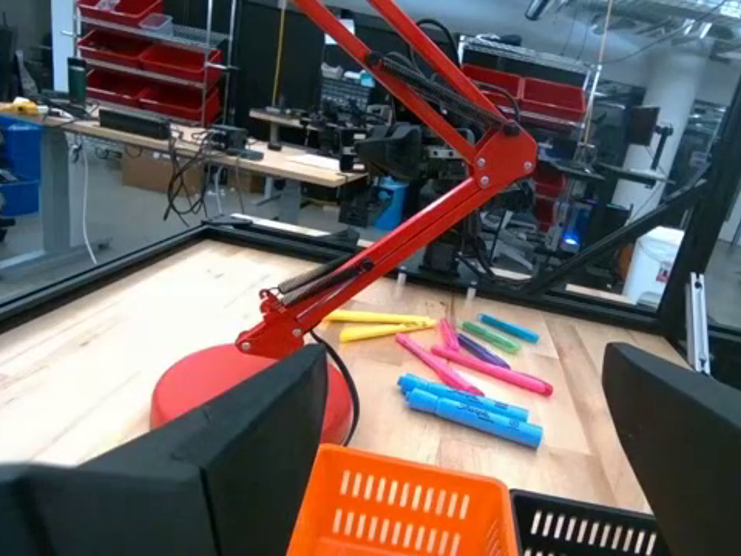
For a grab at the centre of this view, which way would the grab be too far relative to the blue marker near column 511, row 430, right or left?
Left.
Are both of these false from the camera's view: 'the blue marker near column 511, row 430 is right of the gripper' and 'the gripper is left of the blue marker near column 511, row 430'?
No.
